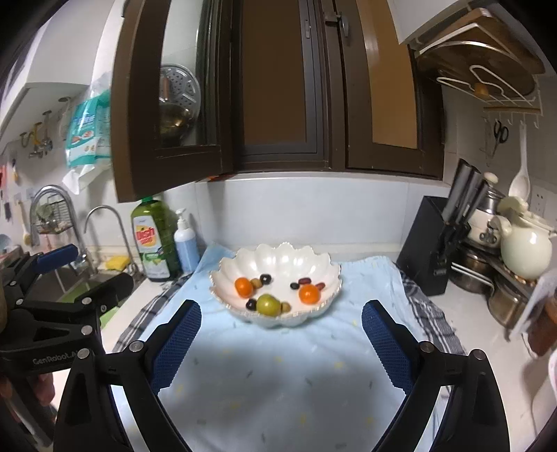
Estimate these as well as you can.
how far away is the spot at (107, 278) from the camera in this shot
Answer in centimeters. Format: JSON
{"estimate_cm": 55.5}

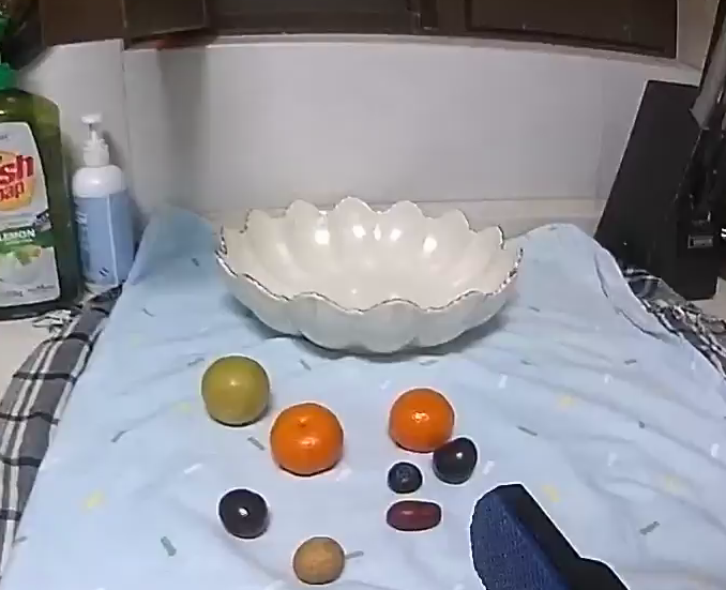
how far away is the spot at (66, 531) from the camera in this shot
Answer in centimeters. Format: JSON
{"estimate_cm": 33.0}

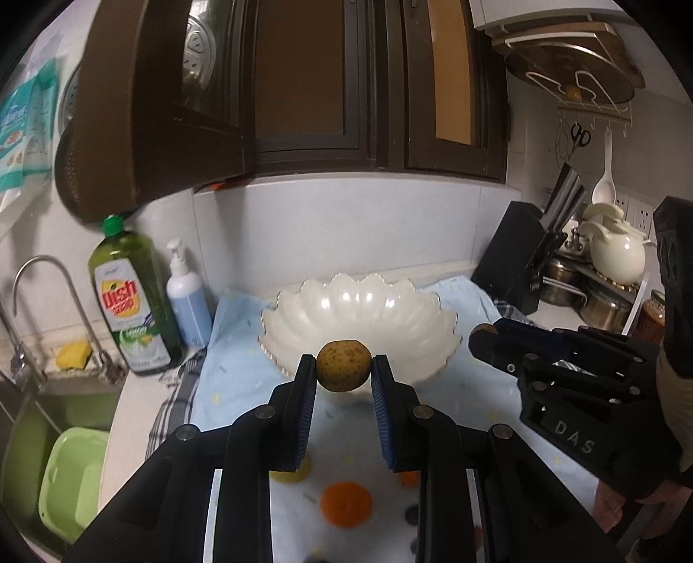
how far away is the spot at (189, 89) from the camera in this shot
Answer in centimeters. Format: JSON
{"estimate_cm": 24.6}

